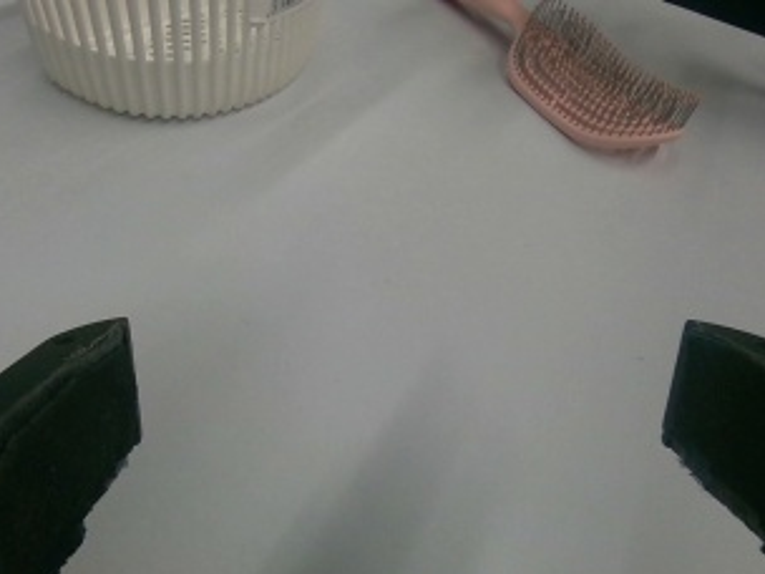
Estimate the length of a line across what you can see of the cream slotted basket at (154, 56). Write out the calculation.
Real size ≈ 12.7 cm
Opposite edges: (41, 59), (308, 59)
Size in the image = 308 − 41 = 267 px
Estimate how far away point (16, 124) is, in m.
0.244
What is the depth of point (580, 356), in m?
0.212
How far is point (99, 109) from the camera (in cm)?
26.0
